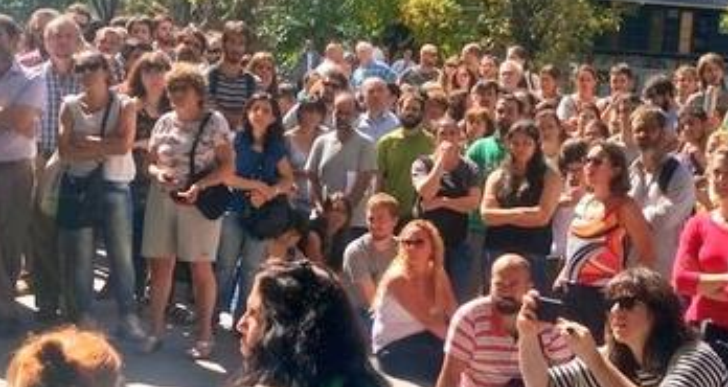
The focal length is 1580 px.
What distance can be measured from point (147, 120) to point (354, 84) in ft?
13.5

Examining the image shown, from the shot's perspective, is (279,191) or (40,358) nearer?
(40,358)

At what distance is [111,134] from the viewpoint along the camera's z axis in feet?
28.2

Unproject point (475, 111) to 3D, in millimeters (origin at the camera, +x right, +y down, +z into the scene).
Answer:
(731, -532, 10323)

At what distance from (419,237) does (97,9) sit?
36648 millimetres

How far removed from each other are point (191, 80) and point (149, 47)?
3.46 meters

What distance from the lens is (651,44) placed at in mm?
40912

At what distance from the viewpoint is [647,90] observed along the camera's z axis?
11577 mm

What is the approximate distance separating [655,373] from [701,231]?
5.73 ft

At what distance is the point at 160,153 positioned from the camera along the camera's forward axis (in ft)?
28.8

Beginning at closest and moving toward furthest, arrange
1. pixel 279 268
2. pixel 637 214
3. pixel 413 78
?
pixel 279 268
pixel 637 214
pixel 413 78

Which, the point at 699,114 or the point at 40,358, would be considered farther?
the point at 699,114

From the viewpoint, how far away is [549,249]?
9146 millimetres

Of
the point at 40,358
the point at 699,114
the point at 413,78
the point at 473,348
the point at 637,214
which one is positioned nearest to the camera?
the point at 40,358

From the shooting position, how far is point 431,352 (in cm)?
809

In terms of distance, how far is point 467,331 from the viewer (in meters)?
6.21

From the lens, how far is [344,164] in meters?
9.71

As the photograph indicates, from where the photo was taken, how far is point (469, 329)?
20.4ft

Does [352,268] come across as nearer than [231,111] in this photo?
Yes

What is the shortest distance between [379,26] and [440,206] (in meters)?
16.1

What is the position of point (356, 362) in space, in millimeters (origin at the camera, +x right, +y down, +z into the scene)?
(-18, 411, 3813)

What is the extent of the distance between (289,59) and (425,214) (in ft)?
49.2

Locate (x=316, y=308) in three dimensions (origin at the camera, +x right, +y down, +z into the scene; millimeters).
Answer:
(-114, 279, 3817)
